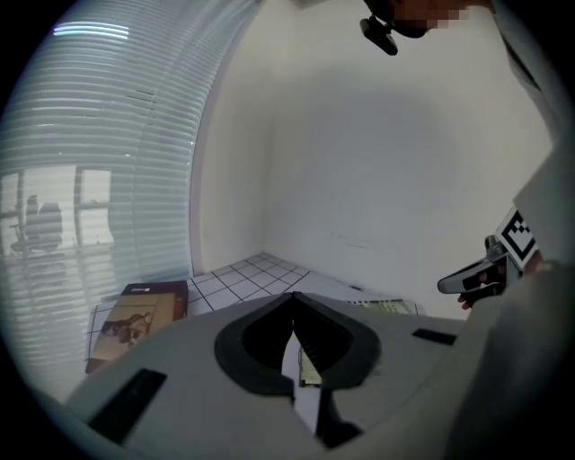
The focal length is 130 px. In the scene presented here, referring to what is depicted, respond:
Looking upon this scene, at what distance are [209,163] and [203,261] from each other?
0.293m

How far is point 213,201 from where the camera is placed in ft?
1.219

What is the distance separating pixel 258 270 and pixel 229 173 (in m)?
0.331

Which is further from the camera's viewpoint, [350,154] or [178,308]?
[350,154]

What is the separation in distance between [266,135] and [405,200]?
0.530 metres

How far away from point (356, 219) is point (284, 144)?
396 millimetres

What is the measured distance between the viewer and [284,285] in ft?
1.228

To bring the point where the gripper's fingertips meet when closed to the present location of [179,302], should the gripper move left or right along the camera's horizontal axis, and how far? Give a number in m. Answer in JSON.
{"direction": "left", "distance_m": 0.225}

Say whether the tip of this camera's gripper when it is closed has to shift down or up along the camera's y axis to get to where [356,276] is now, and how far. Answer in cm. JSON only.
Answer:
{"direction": "down", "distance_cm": 9.4}

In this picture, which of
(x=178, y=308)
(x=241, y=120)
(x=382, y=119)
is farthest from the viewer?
(x=241, y=120)

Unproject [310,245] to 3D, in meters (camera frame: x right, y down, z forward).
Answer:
(0.077, 0.059, 0.465)

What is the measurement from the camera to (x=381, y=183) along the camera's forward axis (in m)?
0.327

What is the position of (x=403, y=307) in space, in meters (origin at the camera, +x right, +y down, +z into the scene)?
(0.269, 0.184, 0.231)

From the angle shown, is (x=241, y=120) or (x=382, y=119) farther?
(x=241, y=120)

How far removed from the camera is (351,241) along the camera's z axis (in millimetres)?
386

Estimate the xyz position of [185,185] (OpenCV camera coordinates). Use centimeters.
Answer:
(-27.1, -11.4, 29.9)

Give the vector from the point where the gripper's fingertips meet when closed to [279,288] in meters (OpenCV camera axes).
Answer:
(-0.031, 0.113, 0.244)

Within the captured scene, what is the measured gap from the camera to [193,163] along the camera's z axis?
301 mm

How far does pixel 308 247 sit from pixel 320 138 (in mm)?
385

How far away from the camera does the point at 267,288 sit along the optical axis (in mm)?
349

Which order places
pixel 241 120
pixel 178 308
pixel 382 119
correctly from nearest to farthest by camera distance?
pixel 178 308
pixel 382 119
pixel 241 120

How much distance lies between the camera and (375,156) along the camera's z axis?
0.327 m

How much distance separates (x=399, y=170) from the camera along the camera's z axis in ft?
0.967

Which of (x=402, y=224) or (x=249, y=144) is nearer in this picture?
(x=402, y=224)

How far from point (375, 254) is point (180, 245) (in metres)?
0.549

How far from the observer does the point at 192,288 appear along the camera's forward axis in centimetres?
29.2

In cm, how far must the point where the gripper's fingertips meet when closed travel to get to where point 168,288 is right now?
31.4
